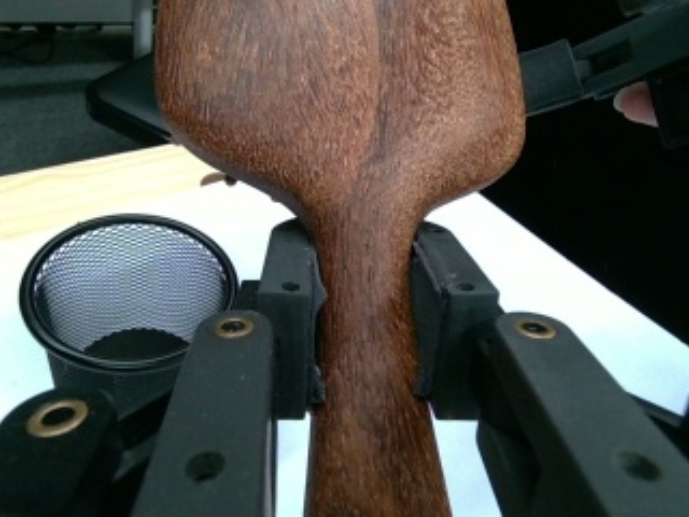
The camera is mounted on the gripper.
Now find how far the surface at <54, 44> is from the surface at <485, 375>. (Unit: mm) Reply in plain English.
Answer: Just about 2192 mm.
Now find how far the surface at <418, 423> is from the surface at <390, 341>. (Unit: mm) Reply in plain English.
Answer: Just about 14 mm.
Now find how far the surface at <138, 231> is from the surface at <345, 360>. (Unit: mm) Reply in plain English.
Answer: Just about 186 mm.
does the surface at <485, 375> exceed 170 mm in distance from the camera
Answer: No.
What depth would a depth sensor at the camera report for the surface at <345, 360> (mm)? Reply in plain English.
Answer: The depth is 81 mm.
the depth at the surface at <54, 44> (mm)? Reply in plain English.
Answer: Roughly 1739 mm.
